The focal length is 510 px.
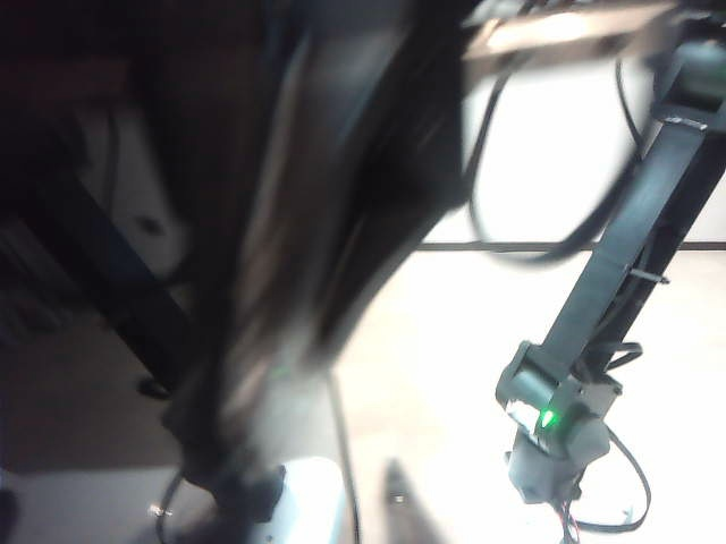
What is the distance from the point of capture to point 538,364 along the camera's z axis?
1.286 ft

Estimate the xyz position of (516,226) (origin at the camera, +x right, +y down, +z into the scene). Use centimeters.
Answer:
(65.8, -21.5, 235.4)

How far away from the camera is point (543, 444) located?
0.40m

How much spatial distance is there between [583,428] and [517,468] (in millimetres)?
66

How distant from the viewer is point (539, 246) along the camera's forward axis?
239.4 cm

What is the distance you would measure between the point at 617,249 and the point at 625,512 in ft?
0.87

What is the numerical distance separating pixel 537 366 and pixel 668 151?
0.571 feet

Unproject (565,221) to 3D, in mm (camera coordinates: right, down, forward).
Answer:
(881, -236, 2359)

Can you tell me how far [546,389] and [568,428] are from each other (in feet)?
0.12

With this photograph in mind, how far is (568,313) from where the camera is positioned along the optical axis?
37.2cm

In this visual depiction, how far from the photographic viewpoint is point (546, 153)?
7.167ft

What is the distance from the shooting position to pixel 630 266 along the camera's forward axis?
13.40 inches

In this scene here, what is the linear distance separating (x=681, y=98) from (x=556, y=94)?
194.1 cm

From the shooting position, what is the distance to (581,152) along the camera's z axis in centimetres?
219.5

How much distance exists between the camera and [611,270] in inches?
13.60

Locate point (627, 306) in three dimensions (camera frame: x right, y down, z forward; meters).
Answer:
(0.175, 0.023, 0.355)

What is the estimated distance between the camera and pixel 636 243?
0.34 meters
